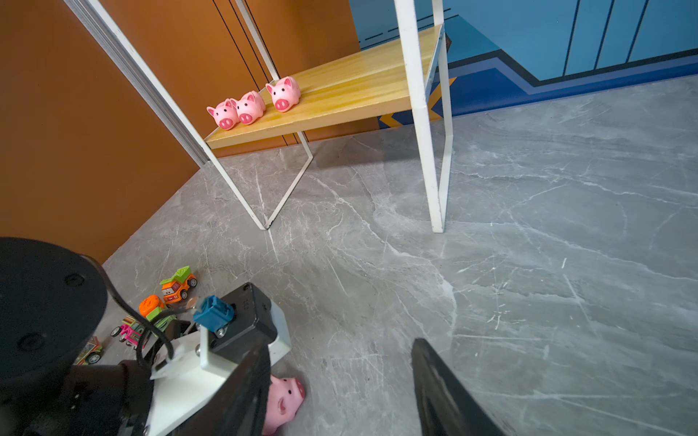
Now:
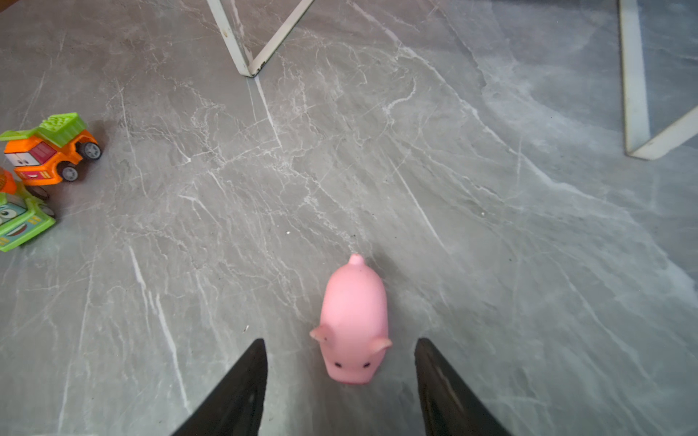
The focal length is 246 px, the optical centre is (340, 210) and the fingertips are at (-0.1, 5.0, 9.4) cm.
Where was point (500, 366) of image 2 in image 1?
[364, 342]
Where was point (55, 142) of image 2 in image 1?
[180, 281]
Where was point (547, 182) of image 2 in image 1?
[396, 253]
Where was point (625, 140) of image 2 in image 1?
[432, 224]
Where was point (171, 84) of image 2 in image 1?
[229, 241]
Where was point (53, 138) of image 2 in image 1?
[180, 279]
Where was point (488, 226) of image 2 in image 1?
[367, 281]
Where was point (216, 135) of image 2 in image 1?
[249, 263]
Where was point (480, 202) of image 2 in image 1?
[365, 270]
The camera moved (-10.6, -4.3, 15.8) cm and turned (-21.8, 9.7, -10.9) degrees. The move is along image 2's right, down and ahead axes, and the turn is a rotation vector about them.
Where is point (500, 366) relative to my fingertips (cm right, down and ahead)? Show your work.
In image 1: (364, 342)
Lens distortion: small
With the camera's turn undone = (364, 342) rotated by (21.8, -9.7, 10.9) degrees = (307, 236)
Shift in x = 307 − 500 = -193 px
Pixels from centre = 307 − 340 = -33 px
Depth = (focal length × move right − pixels from centre × move ahead) ÷ shift = (246 × (-10.6) − (-33) × 15.8) ÷ (-193) = (-2607.6 − (-521.4)) ÷ (-193) = -2086.2 ÷ (-193) = 10.8 cm
Right of the camera ≈ 7.1 cm
Down from the camera ≈ 6.5 cm
Offset = (right, down, depth) − fingertips = (7.1, 6.5, 10.8) − (-0.1, 5.0, 9.4) = (7.2, 1.5, 1.4) cm
Between the fingers? no
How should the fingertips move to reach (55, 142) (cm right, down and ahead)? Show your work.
In image 1: (180, 281)
Lens distortion: small
With the camera's turn undone = (180, 281) rotated by (21.8, -9.7, 10.9) degrees = (113, 149)
Shift in x = 113 − 55 = 58 px
Pixels from centre = 113 − 340 = -227 px
Depth = (focal length × move right − pixels from centre × move ahead) ÷ shift = (246 × (-10.6) − (-227) × 15.8) ÷ 58 = (-2607.6 − (-3586.6)) ÷ 58 = 979 ÷ 58 = 16.9 cm
Right of the camera ≈ -19.6 cm
Down from the camera ≈ -4.4 cm
Offset = (right, down, depth) − fingertips = (-19.6, -4.4, 16.9) − (-0.1, 5.0, 9.4) = (-19.5, -9.4, 7.5) cm
Between the fingers? no
